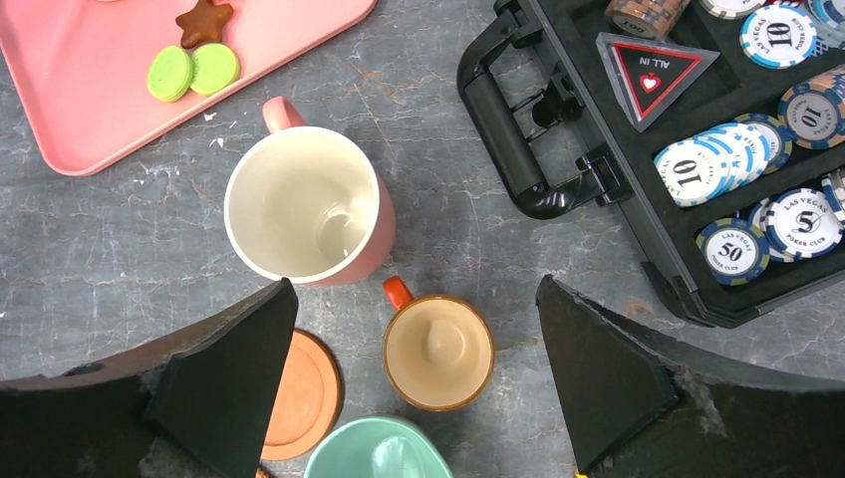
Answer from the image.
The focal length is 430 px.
Input: For someone standing across from the camera and looking straight back at it, is the small brown cup at pixel (438,351) to the left or right of the pink cup at pixel (309,216)?
Output: left
Input: Measuring in pixels up from the bottom edge of the photo, is the pink cup at pixel (309,216) at a lesser height than the small brown cup at pixel (438,351)?
Output: no
Input: If a zoomed-in crop is centered on the small brown cup at pixel (438,351) and I want it on the pink cup at pixel (309,216) instead, which way do I slide the crop, right or left?
Output: left
